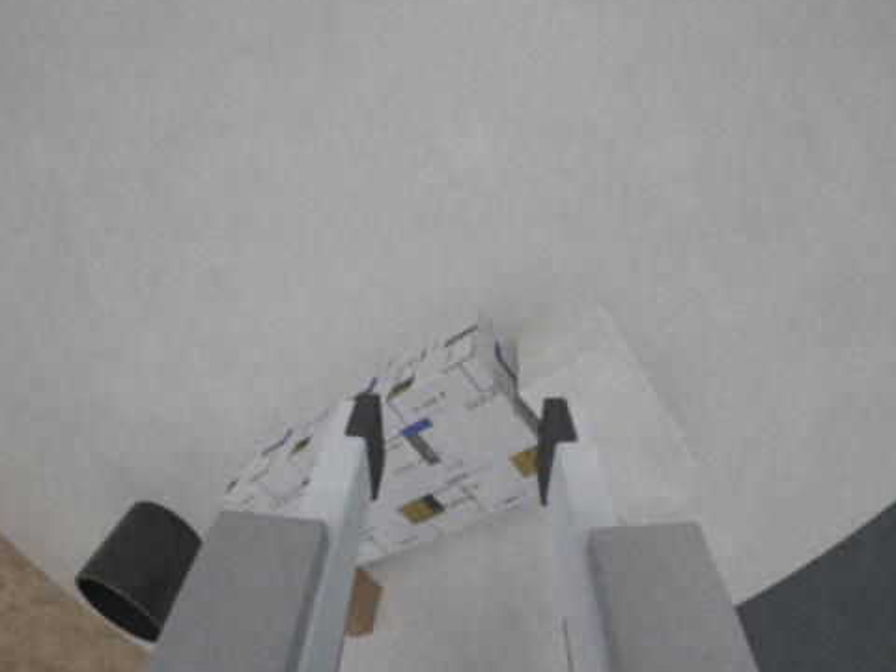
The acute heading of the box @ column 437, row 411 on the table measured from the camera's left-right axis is 35 deg.
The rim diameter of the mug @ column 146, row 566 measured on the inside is 8 cm.
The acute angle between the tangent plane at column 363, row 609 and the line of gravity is 0 deg.
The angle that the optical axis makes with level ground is 64 deg.
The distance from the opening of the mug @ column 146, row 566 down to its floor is 8 cm.
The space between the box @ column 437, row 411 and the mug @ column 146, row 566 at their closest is 12 cm.
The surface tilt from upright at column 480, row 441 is 90 deg.
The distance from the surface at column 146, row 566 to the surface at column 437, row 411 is 26 cm.
